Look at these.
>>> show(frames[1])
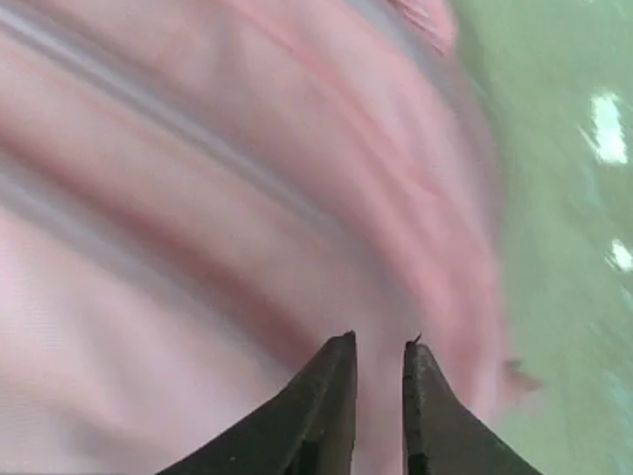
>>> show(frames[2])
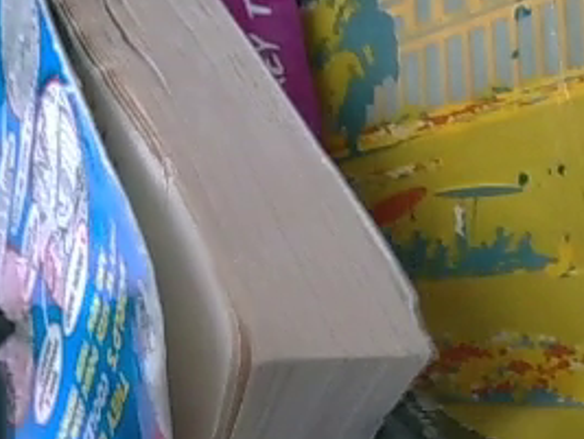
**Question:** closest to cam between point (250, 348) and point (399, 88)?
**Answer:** point (250, 348)

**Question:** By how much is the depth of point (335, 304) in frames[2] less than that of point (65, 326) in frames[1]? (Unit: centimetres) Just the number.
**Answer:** 14.3

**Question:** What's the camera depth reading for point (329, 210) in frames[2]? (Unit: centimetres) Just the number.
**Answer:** 12.5

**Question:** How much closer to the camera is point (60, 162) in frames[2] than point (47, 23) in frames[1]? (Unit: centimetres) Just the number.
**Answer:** 9.7

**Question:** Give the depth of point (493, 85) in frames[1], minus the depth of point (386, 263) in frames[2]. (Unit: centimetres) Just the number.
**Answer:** 13.9

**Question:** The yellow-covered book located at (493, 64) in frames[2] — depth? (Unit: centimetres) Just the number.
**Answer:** 16.4

